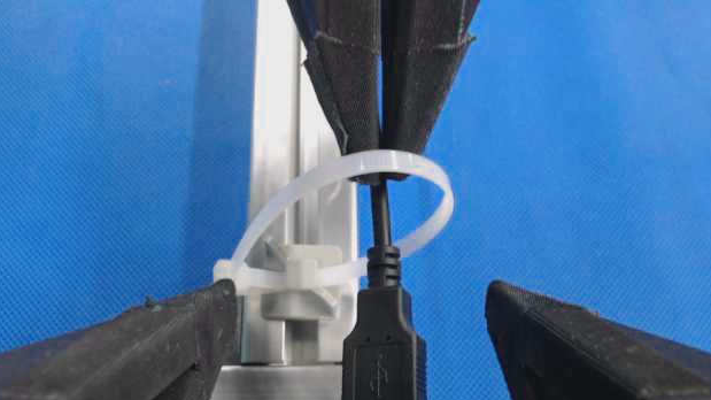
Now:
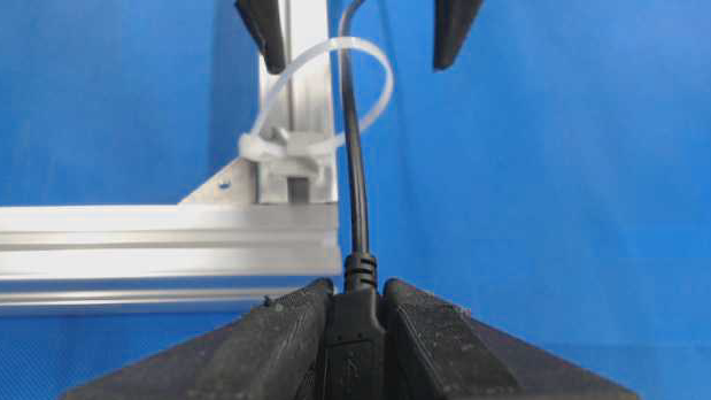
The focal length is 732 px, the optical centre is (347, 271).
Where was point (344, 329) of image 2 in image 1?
moved
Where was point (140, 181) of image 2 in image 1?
[82, 295]
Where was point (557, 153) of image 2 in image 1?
[677, 249]
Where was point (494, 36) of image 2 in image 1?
[587, 65]
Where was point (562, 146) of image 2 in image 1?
[684, 238]
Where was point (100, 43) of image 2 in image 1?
[41, 78]
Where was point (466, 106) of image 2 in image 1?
[549, 175]
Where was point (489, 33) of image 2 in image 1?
[581, 62]
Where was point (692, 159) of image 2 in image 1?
out of view
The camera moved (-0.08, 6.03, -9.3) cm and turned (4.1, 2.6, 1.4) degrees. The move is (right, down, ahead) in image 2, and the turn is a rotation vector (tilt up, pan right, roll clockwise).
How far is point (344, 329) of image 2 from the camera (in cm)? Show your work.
Match in image 1: it moved, so can't triangulate
Depth ≈ 14.8 cm
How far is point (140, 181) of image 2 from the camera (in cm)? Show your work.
Match in image 1: (82, 295)
Lens distortion: small
With the camera's turn undone = (82, 295) rotated by (-4.1, -2.6, -1.4) degrees = (44, 356)
Parallax in y = 356 − 181 = 175 px
Pixels from centre = 356 − 271 = 85 px
Depth = (focal length × move down − pixels from centre × move ahead) ÷ parallax = (732 × 6.03 − 85 × (-9.3)) ÷ 175 = (4413.96 − (-790.5)) ÷ 175 = 5204.46 ÷ 175 = 29.7 cm
